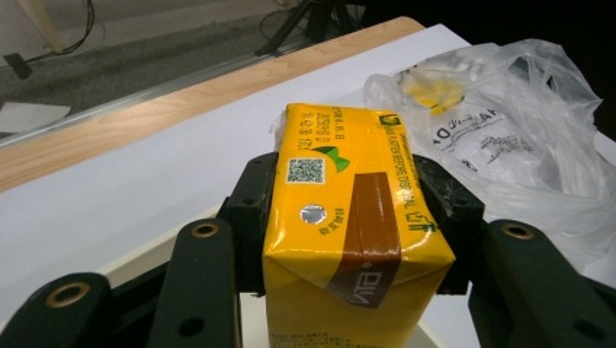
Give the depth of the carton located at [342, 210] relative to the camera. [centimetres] 7.4 centimeters
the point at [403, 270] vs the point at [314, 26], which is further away the point at [314, 26]
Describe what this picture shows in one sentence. A black gripper holds a yellow drink carton with a brown stripe above a white surface, with a crumpled clear plastic bag lying behind it on the right.
